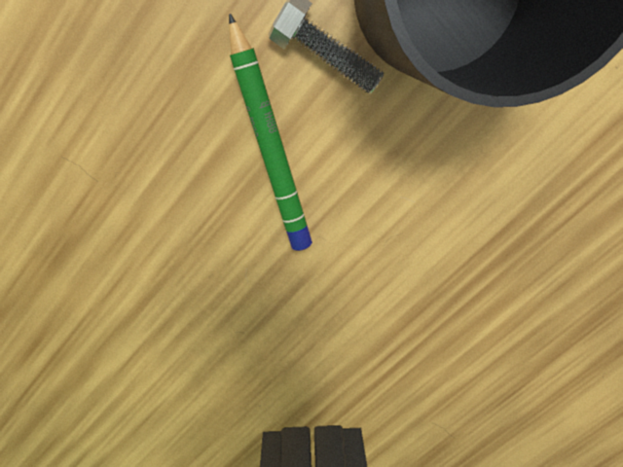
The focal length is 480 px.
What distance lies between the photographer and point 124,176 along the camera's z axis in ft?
0.775

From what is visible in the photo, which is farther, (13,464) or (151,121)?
(13,464)

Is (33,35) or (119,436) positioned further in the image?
(119,436)

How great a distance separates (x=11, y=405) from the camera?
0.964ft

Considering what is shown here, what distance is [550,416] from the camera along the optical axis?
0.979 feet

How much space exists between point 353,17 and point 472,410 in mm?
237

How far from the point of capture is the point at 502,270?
10.14 inches

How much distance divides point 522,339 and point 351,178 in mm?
140

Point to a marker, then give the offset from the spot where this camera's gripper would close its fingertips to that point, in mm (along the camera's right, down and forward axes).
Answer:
(268, 137), offset (-20, -102, 89)

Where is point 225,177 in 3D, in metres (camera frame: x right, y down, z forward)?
(-0.043, -0.028, 0.237)

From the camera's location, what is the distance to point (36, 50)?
213mm

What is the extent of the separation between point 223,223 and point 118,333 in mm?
94

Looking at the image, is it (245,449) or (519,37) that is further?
(245,449)

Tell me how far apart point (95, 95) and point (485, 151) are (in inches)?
7.35

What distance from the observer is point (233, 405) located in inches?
11.58

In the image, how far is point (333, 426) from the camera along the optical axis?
12.4 centimetres

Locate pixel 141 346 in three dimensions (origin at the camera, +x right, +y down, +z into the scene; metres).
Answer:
(-0.099, 0.066, 0.277)

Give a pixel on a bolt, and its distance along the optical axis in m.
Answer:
[323, 45], 0.200 m

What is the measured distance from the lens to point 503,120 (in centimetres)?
22.6
